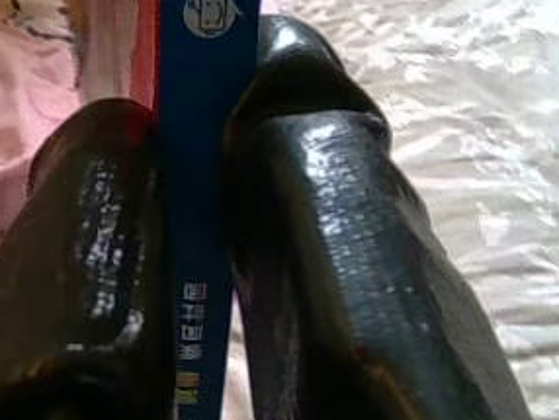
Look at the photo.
The point at x=266, y=155 nearer to the lens than the point at x=524, y=186?

yes

Which lies at a shorter distance from the camera: the point at x=473, y=153 or the point at x=489, y=4?

It looks like the point at x=473, y=153 is nearer.

How far from the camera would you say the point at x=546, y=360 is? A rough figure will do.

The camera is 57 centimetres from the point at x=546, y=360.

How far is the point at x=301, y=34 from me, looking through this camera? A rough figure will do.

Maybe 8 centimetres.

